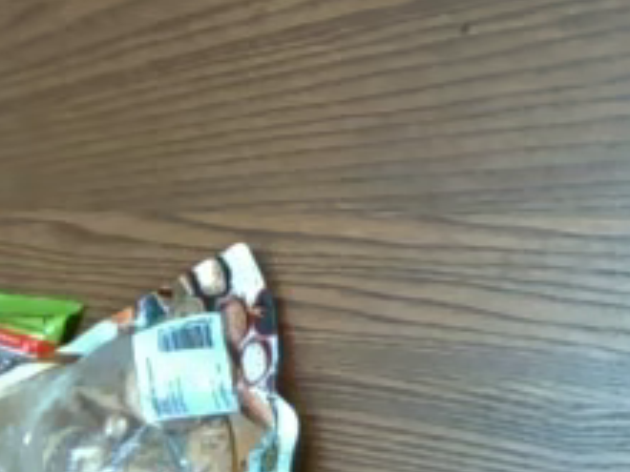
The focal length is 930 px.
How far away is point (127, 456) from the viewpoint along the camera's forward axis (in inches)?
15.69

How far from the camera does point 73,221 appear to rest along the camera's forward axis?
482mm

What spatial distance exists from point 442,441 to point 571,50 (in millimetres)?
170

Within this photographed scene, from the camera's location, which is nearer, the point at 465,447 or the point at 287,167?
the point at 465,447

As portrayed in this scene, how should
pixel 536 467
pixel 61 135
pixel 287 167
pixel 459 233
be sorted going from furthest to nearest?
pixel 61 135
pixel 287 167
pixel 459 233
pixel 536 467

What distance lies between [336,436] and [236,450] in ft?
0.143

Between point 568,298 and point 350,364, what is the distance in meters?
0.097

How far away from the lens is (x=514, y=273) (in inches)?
14.79

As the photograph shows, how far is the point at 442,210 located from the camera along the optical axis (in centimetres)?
39.4

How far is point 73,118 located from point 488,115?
22.6 centimetres

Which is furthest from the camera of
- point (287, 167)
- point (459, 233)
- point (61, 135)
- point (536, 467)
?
point (61, 135)

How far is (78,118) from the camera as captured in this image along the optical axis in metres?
0.494

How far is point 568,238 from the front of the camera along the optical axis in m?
0.369

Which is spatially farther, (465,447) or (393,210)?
(393,210)

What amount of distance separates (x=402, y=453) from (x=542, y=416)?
2.37 inches

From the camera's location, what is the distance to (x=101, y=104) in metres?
0.489

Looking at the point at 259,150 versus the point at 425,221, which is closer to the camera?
the point at 425,221

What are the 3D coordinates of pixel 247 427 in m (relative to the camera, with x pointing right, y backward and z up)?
(-0.028, -0.387, -0.080)

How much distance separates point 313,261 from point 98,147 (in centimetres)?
14.2

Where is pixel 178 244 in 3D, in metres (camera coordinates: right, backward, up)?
(-0.065, -0.450, -0.004)

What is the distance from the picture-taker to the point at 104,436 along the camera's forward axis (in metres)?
0.405

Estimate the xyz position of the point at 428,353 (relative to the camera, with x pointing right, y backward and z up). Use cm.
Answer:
(4.7, -38.5, -4.9)

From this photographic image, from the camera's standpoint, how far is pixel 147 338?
411 mm
